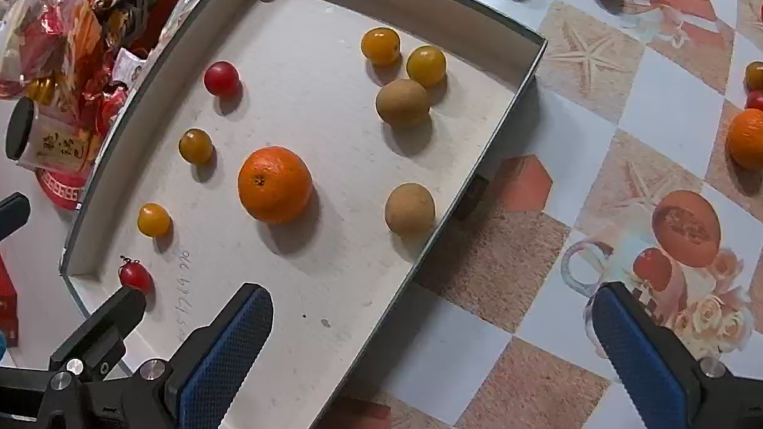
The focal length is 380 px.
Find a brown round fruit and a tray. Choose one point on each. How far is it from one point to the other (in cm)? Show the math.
Brown round fruit: pixel (401, 102), depth ≈ 18.4 cm
Tray: pixel (332, 268), depth ≈ 19.3 cm
Difference across the image ≈ 9.2 cm
Depth difference = 19.3 - 18.4 = 0.9 cm
Total distance = √(difference across the image² + depth difference²) = √(9.2² + 0.9²) = 9.2 cm
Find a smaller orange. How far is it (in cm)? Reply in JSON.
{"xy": [753, 139], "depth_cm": 16.3}
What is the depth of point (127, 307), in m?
0.11
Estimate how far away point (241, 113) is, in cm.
21.5
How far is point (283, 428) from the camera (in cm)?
17.7
